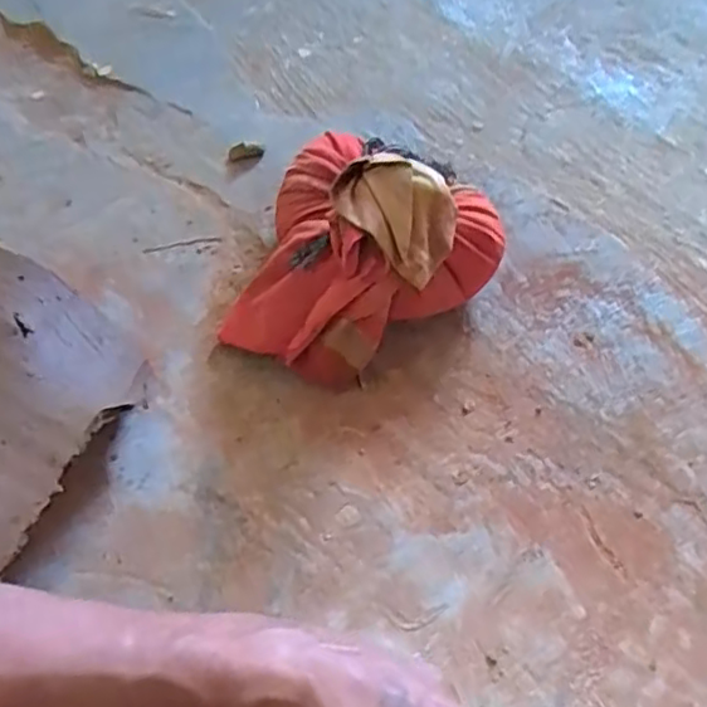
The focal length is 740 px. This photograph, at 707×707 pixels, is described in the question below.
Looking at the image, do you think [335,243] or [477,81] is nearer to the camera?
[335,243]

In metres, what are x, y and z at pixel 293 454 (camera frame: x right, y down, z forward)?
(-0.042, 0.072, 0.527)

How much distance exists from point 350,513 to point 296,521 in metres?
0.037

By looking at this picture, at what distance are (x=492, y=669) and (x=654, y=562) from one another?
0.441 feet

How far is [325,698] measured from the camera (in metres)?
0.312

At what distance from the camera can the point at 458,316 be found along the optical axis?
0.592 meters

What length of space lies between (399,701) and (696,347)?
0.392 meters

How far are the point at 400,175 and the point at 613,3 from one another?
48.6 centimetres

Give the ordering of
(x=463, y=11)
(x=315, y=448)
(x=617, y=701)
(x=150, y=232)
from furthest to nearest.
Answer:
(x=463, y=11)
(x=150, y=232)
(x=315, y=448)
(x=617, y=701)

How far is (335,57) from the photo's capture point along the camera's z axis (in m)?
0.739

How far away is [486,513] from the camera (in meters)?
0.513

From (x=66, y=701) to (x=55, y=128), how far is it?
1.757ft

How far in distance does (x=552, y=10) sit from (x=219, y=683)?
755 mm

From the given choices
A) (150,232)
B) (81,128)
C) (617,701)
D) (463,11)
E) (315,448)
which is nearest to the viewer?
(617,701)

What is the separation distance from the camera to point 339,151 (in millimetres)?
586

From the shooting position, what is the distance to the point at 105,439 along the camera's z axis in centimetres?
51.8

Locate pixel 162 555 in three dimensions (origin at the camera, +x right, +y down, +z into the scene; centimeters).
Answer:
(-12.4, 13.1, 48.2)

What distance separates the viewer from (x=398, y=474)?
525 millimetres

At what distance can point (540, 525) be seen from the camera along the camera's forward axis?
0.511 metres

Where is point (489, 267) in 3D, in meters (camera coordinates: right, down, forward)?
(0.105, -0.066, 0.572)

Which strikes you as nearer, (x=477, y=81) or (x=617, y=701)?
(x=617, y=701)

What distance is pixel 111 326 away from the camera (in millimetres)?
549

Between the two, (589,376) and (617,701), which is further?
(589,376)
